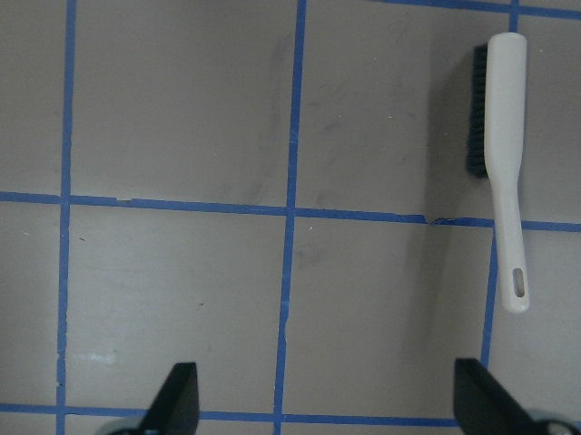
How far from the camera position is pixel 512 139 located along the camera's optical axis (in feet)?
1.376

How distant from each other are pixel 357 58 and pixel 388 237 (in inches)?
7.95

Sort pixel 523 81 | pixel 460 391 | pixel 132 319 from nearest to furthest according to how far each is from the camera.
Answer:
pixel 460 391 < pixel 523 81 < pixel 132 319

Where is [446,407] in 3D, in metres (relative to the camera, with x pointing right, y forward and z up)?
(0.177, 0.495, -0.228)

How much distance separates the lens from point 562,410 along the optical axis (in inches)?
19.79

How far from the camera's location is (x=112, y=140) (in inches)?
17.80

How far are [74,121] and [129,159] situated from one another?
6.9cm

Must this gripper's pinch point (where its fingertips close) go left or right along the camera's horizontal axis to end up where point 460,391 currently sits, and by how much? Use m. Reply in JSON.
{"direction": "right", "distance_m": 0.044}

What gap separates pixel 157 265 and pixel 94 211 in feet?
0.292

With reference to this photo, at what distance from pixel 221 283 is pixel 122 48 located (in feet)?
0.901

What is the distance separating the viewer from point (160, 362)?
47.3 centimetres

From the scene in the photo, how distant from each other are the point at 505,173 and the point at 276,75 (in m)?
0.259

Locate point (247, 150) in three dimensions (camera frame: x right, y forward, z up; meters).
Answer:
(-0.053, 0.461, 0.070)

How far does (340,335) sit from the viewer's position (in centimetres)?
48.1

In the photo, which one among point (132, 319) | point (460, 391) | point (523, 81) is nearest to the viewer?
point (460, 391)

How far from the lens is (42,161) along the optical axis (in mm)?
450

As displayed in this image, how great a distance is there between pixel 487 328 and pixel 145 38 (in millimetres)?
503

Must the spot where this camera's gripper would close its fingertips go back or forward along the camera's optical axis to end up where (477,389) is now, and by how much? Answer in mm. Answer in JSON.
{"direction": "back", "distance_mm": 33}

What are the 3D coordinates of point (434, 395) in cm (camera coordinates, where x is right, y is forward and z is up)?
(16.3, 49.3, -21.3)

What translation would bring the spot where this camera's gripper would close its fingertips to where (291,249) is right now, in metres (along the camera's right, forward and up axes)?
(-0.015, 0.312, 0.021)

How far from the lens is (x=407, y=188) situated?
18.60 inches

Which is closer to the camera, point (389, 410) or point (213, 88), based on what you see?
point (213, 88)

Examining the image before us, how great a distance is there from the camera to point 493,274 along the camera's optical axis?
486 mm

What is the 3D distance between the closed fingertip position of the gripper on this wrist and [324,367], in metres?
0.345

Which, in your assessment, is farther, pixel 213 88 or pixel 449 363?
pixel 449 363

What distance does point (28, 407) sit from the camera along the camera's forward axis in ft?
1.539

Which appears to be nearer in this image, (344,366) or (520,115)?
(520,115)
